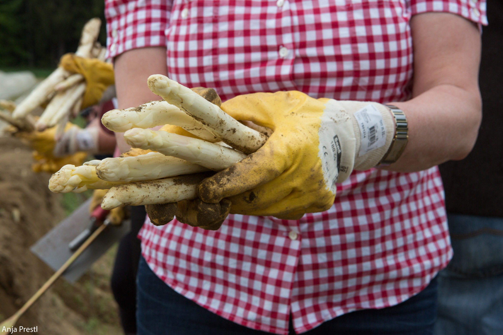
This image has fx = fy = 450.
The glove cuff near (353,137) closer than 0.82 m to the lens?
A) No
B) Yes
B

Could you estimate how far the white asparagus spear near (184,148) is from the camera?
A) 0.43 m
B) 0.84 m
C) 1.65 m
A

How much distance separates the camera from the bunch of white asparagus near (166,149)?
A) 0.42 m
B) 0.27 m
A

Estimate the real-world distance between the glove cuff near (353,137) and the white asparagus spear near (184,148).
A) 0.21 m
B) 0.31 m
A

